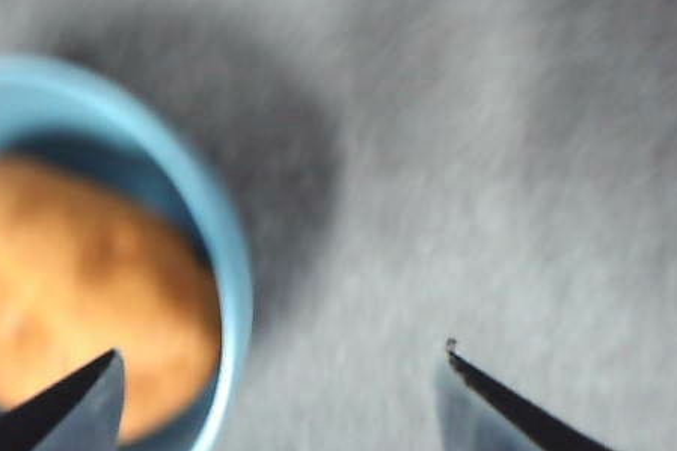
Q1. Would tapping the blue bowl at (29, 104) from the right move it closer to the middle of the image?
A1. no

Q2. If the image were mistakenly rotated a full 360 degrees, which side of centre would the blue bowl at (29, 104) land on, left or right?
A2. left

